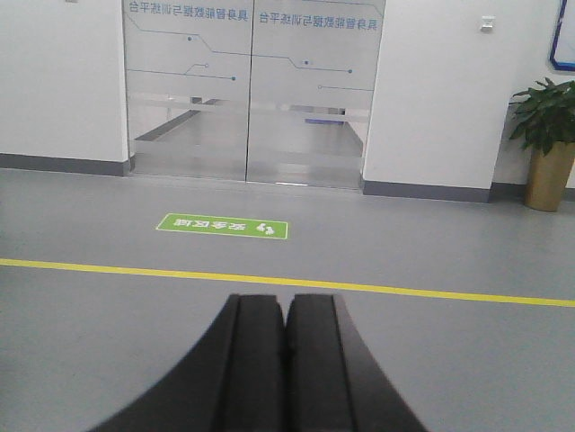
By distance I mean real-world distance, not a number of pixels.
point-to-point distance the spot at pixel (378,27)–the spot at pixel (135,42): 1.76 metres
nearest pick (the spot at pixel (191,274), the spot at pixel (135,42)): The spot at pixel (191,274)
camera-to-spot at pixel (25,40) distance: 3.17 metres
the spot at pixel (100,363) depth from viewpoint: 1.45 metres
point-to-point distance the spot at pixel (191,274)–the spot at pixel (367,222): 1.26 metres
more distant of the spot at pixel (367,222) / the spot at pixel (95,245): The spot at pixel (367,222)
